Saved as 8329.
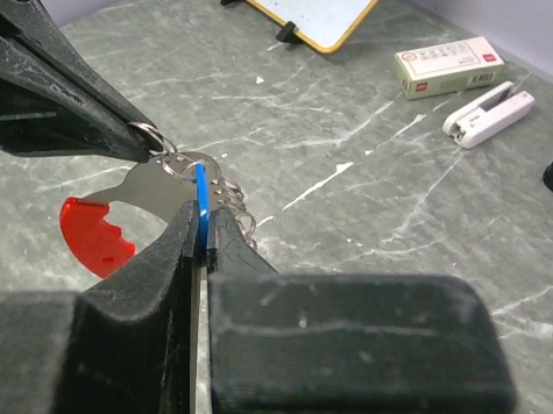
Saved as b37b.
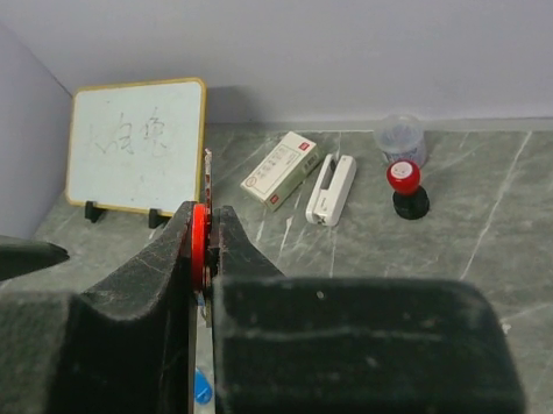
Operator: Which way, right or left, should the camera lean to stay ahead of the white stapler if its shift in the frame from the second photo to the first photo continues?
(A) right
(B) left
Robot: A
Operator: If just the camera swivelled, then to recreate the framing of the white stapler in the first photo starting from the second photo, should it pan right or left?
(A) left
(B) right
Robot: A
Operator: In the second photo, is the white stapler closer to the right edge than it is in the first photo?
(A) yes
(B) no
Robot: B
